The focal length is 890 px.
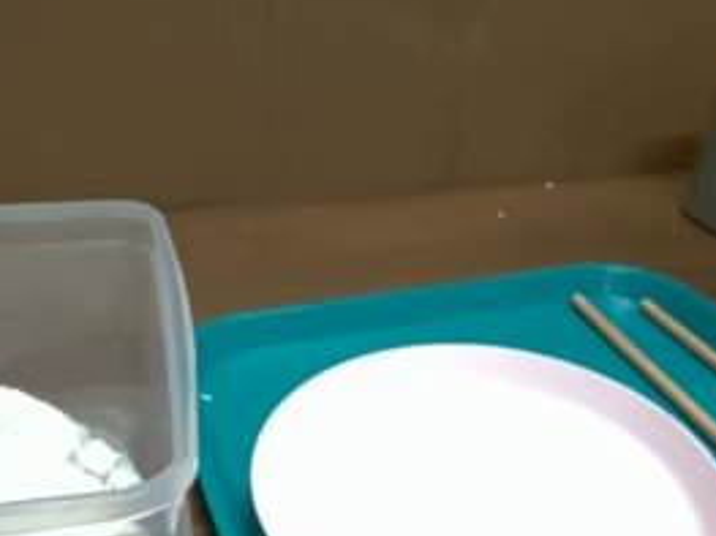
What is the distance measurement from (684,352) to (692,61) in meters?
0.309

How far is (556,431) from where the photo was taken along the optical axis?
0.399 m

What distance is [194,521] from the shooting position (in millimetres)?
340

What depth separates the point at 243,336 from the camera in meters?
0.447

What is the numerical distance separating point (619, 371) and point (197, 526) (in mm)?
233

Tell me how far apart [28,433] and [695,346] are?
0.343m

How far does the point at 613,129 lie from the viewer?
697 millimetres

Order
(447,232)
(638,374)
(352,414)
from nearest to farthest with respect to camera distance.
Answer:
(352,414) < (638,374) < (447,232)

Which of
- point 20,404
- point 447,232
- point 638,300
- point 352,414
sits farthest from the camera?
point 447,232

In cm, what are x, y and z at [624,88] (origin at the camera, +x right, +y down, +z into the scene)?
(20.1, -13.5, 68.5)

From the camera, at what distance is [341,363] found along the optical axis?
445mm

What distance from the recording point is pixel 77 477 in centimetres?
28.0

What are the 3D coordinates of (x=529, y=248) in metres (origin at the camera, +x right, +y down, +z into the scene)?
(0.113, -0.012, 0.591)

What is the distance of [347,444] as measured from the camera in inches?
14.84

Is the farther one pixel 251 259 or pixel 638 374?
pixel 251 259

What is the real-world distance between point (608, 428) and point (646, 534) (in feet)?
0.196

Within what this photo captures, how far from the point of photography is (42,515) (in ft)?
0.654

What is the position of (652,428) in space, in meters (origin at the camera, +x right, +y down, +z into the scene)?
(0.126, 0.070, 0.382)

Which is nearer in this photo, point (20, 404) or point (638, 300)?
point (20, 404)

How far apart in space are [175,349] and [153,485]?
0.221 feet

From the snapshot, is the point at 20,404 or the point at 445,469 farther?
the point at 445,469

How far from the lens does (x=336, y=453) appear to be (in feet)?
1.215

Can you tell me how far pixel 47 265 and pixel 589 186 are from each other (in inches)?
18.43
